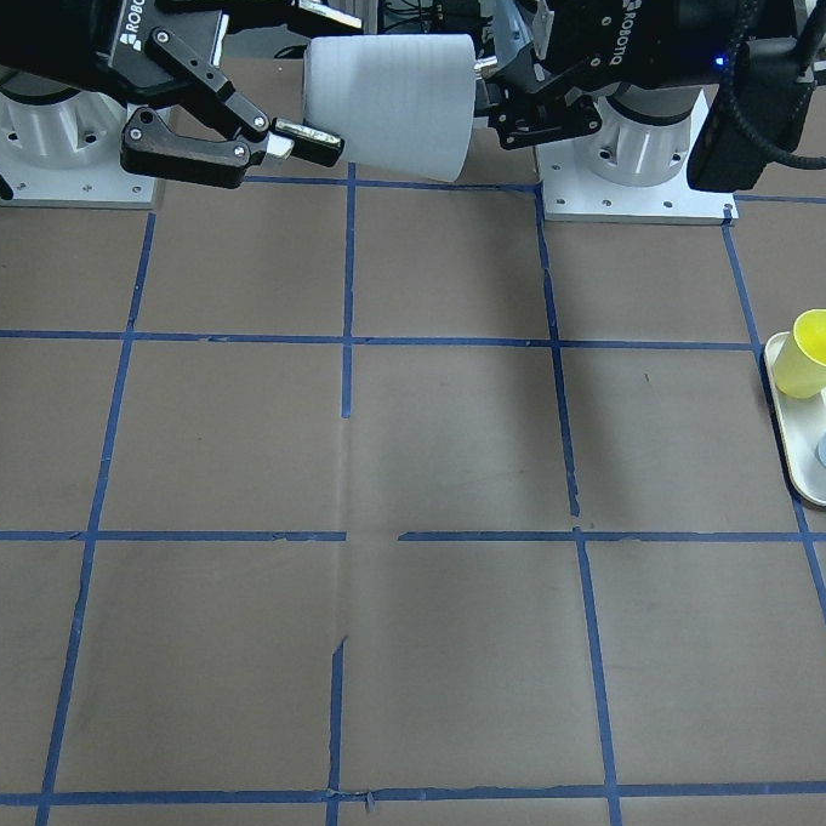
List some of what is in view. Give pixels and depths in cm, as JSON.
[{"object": "yellow plastic cup", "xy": [820, 347], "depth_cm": 94.5}]
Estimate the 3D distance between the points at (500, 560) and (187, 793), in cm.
35.4
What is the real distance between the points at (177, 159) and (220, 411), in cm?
53.6
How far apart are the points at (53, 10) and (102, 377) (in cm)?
60.5
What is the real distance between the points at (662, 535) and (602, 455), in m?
0.105
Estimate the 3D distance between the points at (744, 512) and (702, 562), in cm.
7.3
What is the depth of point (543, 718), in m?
0.773
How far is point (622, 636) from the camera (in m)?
0.814
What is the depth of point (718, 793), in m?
0.749
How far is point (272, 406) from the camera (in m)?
0.920
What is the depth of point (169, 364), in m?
0.942
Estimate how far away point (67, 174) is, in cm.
105.3
